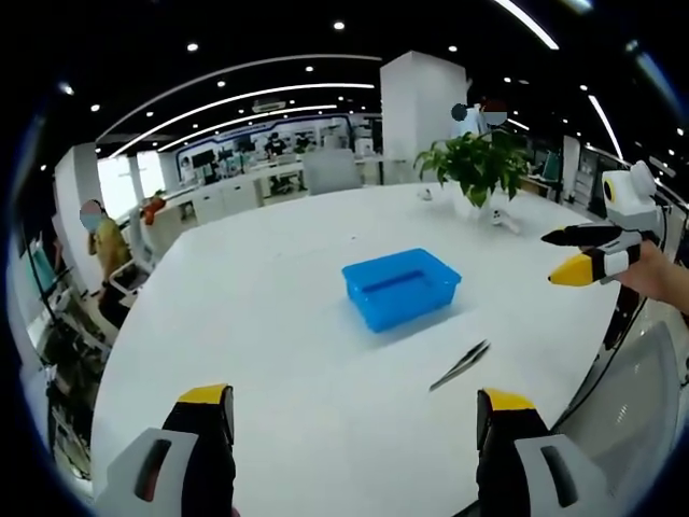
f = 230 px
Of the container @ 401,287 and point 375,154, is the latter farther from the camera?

yes

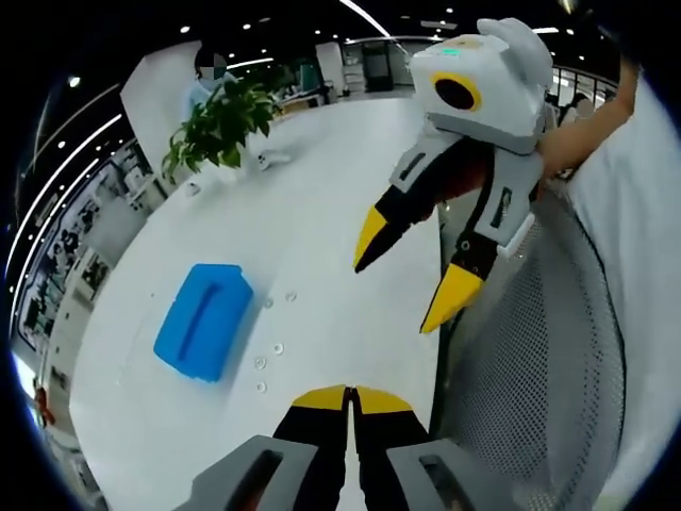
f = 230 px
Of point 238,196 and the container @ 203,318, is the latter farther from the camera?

no

